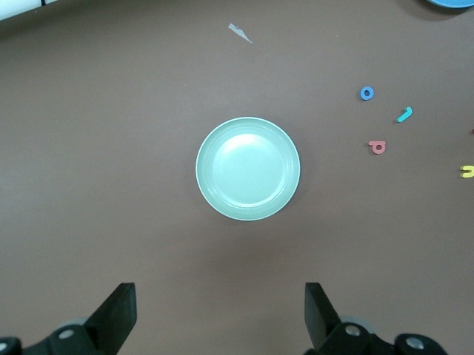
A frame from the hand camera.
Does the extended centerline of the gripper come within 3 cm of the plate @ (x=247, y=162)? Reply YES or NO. NO
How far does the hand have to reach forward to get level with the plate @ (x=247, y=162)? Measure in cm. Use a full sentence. Ignoring sideways offset, the plate @ (x=247, y=162) is ahead of the fingertips along the approach axis by 40.4 cm.
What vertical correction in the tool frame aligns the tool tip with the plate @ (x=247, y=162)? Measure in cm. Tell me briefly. The gripper should go 6.3 cm up.
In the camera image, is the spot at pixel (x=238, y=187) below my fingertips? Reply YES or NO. NO.
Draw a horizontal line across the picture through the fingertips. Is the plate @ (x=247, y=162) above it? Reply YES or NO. YES.
